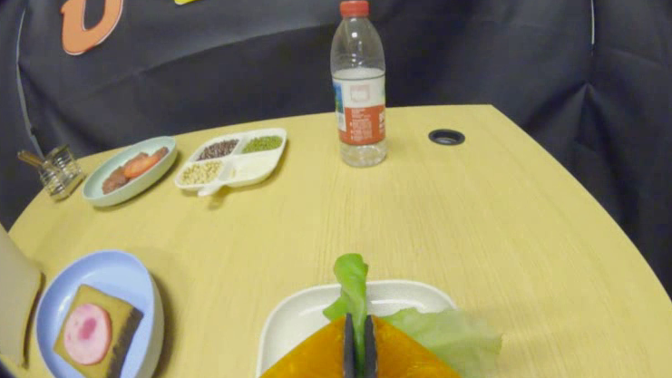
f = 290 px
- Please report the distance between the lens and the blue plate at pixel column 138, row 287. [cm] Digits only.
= 21.8
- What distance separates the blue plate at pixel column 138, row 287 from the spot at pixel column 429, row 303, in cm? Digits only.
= 26.3
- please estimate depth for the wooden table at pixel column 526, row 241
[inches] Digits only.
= 8.7
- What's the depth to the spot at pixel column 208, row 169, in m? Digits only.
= 0.418
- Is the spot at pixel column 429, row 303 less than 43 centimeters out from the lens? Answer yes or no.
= yes
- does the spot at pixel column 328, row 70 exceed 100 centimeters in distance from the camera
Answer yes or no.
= no
